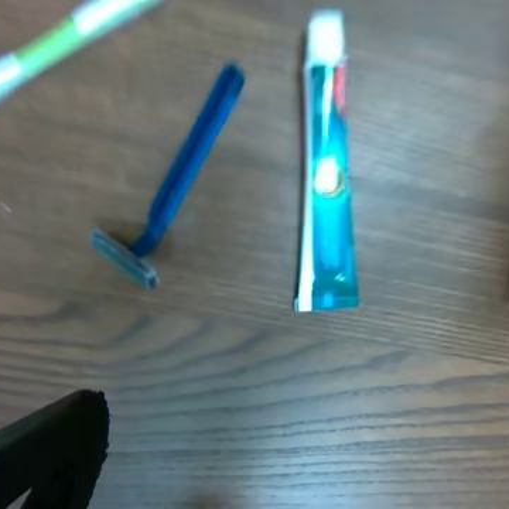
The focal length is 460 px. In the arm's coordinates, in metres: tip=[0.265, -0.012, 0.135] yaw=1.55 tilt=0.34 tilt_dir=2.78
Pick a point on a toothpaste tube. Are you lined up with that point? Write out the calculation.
Toothpaste tube: at (327, 280)
Spot straight below the gripper: (288, 278)
Offset right in the image ≈ 0.020 m
Offset up in the image ≈ 0.001 m
Image right, in the arm's axes = (cos(yaw), sin(yaw)) = (cos(1.55), sin(1.55)) = (0.021, 1.000)
Image up, in the arm's axes = (-sin(yaw), cos(yaw)) = (-1.000, 0.021)
Move = offset right × image right + offset up × image up = 0.020 × (0.021, 1.000) + 0.001 × (-1.000, 0.021) = (-0.001, 0.020) m
Goal = tip + move = (0.265, -0.012) + (-0.001, 0.020) = (0.264, 0.008) m
Length of the move = √((-0.001)² + 0.020²) = 0.02002 m
Lined up (within 0.02 m)? 0.02002 ≥ 0.02, so no
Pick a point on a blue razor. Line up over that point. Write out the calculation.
Blue razor: at (126, 255)
Spot straight below the gripper: (288, 278)
Offset right in the image ≈ -0.078 m
Offset up in the image ≈ 0.015 m
Image right, in the arm's axes = (cos(yaw), sin(yaw)) = (cos(1.55), sin(1.55)) = (0.021, 1.000)
Image up, in the arm's axes = (-sin(yaw), cos(yaw)) = (-1.000, 0.021)
Move = offset right × image right + offset up × image up = -0.078 × (0.021, 1.000) + 0.015 × (-1.000, 0.021) = (-0.017, -0.078) m
Goal = tip + move = (0.265, -0.012) + (-0.017, -0.078) = (0.248, -0.090) m
Length of the move = √((-0.017)² + (-0.078)²) = 0.080 m
Lined up to begin with (within 0.02 m)? 0.080 ≥ 0.02, so no
